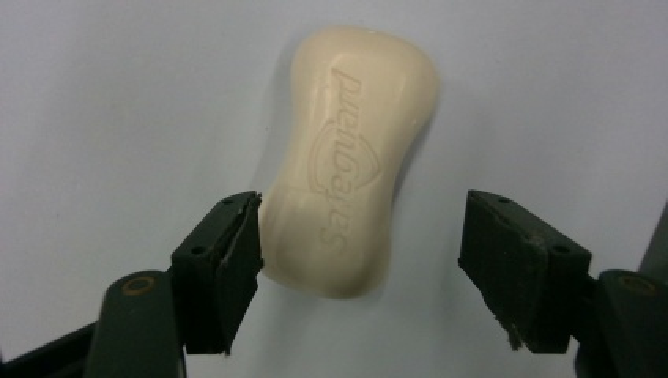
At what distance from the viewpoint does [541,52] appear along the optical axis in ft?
0.450

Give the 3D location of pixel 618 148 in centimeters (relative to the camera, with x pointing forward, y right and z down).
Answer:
(13.8, 11.5, -1.6)

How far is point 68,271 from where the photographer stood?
0.147 metres

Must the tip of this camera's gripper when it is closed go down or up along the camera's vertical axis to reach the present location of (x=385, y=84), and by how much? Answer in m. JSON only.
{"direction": "up", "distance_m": 0.042}

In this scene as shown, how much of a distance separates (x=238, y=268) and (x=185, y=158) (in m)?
0.083

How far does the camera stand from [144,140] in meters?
0.144

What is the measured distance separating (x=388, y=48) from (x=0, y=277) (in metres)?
0.187

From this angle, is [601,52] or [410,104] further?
[601,52]

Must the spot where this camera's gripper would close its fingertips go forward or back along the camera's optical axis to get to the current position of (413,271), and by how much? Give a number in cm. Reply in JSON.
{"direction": "forward", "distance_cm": 2.9}

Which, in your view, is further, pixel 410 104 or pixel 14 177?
pixel 14 177

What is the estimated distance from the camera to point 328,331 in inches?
5.70

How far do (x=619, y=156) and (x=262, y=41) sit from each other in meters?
0.153

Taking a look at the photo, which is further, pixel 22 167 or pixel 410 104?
pixel 22 167

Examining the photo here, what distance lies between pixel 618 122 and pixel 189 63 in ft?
0.581

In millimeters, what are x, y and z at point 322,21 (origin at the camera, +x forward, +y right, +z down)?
(139, -5, -69)

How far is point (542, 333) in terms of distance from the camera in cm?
7.0

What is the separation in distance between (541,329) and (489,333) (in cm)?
8.2

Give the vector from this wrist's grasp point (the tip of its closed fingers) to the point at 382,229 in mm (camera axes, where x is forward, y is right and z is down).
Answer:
(5, 7, 6)

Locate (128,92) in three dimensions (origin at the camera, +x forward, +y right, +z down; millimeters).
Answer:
(143, -87, -41)

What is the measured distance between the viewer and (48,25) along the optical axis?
142 mm

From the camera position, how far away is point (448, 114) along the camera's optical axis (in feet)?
0.458

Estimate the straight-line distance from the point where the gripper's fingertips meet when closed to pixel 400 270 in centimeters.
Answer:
4.3

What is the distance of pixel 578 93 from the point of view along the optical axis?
13.7 centimetres

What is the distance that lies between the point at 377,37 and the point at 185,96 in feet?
0.270

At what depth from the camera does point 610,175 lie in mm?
138
